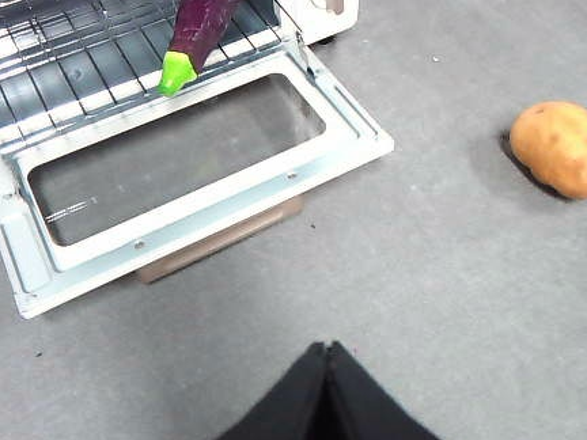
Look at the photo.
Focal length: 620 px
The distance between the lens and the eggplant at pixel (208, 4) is 48 cm.
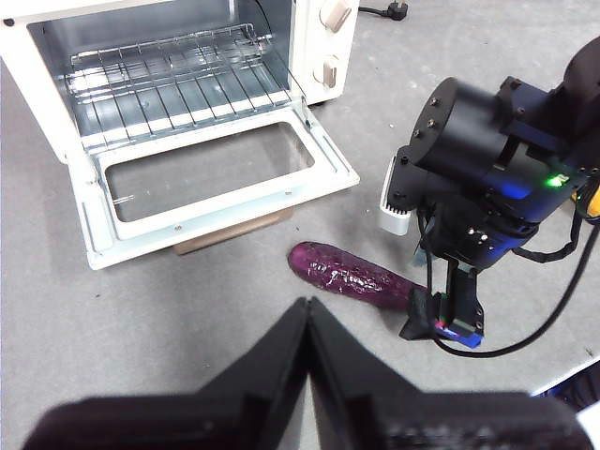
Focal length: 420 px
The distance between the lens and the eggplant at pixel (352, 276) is 44 cm.
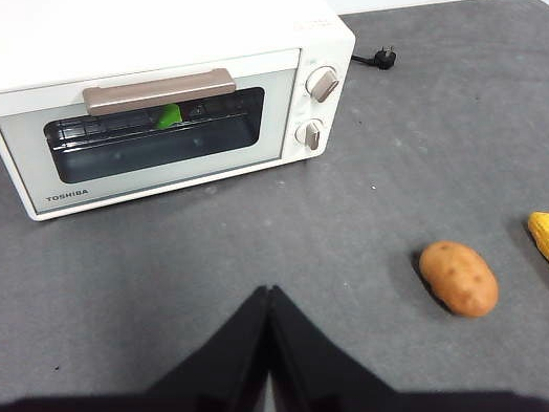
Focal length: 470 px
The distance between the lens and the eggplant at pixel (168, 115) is 49 cm.
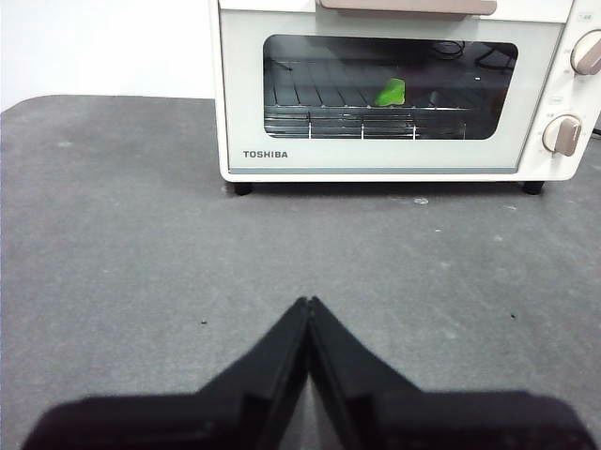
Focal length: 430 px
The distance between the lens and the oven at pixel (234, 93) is 36 cm.
